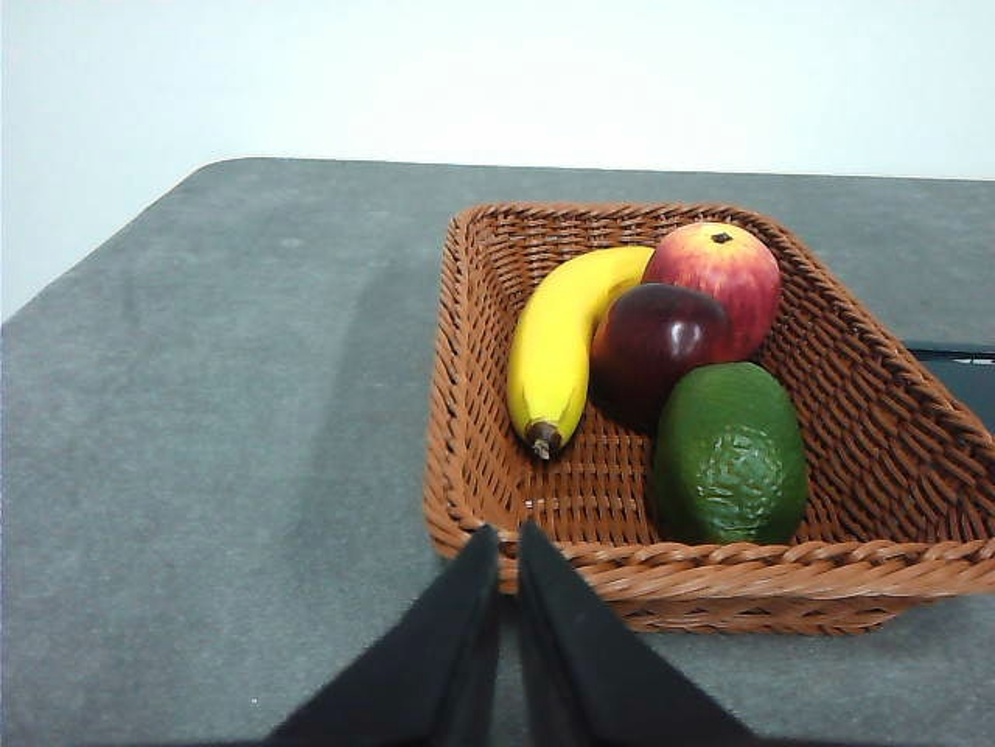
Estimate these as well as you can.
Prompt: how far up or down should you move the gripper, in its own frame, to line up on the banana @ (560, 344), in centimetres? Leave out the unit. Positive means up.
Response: -3.0

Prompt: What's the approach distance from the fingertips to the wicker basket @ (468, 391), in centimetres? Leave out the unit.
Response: 14.7

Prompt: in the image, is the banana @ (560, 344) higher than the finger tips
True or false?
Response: True.

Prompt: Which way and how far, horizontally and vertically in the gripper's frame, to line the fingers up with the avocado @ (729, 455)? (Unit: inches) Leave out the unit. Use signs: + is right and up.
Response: 3.0, -1.6

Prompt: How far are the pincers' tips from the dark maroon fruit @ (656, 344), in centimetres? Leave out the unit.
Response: 20.0

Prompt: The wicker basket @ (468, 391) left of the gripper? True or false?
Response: True.

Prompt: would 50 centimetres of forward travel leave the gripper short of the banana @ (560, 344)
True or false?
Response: False.

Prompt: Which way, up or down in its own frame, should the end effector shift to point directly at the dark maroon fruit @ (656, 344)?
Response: down

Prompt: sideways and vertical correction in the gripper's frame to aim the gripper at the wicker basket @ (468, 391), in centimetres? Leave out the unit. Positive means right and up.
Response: -1.7, -3.0

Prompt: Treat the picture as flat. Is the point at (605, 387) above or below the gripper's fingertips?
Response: Above.

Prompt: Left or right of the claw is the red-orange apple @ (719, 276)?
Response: right

